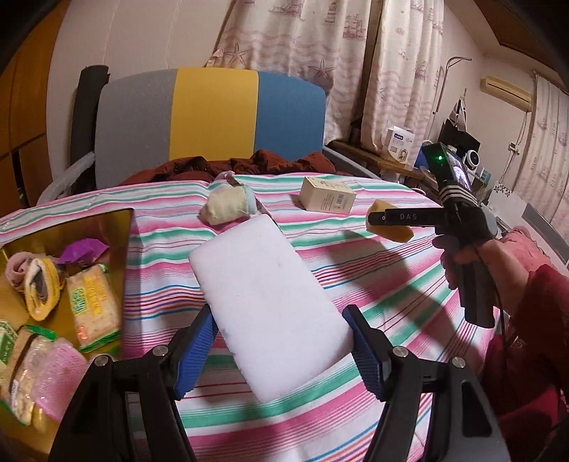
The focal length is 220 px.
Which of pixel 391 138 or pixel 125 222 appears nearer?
pixel 125 222

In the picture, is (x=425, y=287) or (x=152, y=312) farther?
(x=425, y=287)

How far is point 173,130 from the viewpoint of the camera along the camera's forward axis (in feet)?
2.424

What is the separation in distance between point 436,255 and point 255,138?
2.767 feet

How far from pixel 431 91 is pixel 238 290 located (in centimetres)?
208.6

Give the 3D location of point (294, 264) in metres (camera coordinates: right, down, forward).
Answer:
(0.008, 0.008, 0.116)

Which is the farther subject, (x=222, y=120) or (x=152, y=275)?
(x=222, y=120)

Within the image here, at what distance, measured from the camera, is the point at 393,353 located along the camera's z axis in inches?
2.82

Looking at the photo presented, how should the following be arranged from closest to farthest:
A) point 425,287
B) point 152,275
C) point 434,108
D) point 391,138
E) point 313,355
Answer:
point 313,355, point 152,275, point 425,287, point 391,138, point 434,108

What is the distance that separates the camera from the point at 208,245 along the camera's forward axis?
12.4cm

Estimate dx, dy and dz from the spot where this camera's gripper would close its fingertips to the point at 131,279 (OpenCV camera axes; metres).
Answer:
(-0.126, -0.009, 0.024)

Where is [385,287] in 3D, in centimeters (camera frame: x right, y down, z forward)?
(13.6, 5.0, 25.7)

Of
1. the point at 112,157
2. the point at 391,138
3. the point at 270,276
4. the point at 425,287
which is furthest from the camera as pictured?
the point at 391,138

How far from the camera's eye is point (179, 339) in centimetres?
8.1

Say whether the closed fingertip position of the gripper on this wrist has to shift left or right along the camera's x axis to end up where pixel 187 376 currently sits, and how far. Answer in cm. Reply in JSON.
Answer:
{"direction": "left", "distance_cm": 3.6}

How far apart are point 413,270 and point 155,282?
35.7 centimetres

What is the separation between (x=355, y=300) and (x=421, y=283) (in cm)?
14.3

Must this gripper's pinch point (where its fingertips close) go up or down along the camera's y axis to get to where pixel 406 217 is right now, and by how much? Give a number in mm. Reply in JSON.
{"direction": "up", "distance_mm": 69}

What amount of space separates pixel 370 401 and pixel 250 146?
3.208 feet

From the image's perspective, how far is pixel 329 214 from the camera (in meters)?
0.401

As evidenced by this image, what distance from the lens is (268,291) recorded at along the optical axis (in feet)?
0.354

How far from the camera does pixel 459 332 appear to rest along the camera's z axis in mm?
203

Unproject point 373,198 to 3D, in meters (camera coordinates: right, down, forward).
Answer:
(0.249, -0.134, 0.533)

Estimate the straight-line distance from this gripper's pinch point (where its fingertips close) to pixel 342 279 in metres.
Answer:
0.147

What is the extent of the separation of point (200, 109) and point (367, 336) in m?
0.974

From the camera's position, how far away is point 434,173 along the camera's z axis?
0.618 feet

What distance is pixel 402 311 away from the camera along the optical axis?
22.5cm
